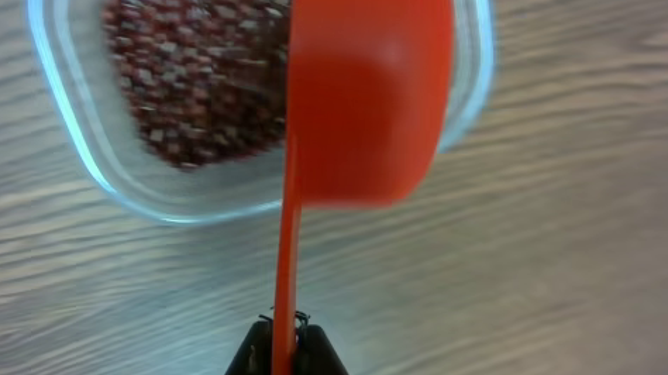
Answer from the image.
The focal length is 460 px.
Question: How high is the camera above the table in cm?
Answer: 23.7 cm

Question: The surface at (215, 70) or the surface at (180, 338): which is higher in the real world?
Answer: The surface at (215, 70)

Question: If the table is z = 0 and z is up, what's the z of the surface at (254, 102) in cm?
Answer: 3.0 cm

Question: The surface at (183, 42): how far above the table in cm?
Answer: 2.9 cm

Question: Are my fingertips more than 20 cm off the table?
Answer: No

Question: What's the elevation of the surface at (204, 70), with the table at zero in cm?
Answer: 2.9 cm

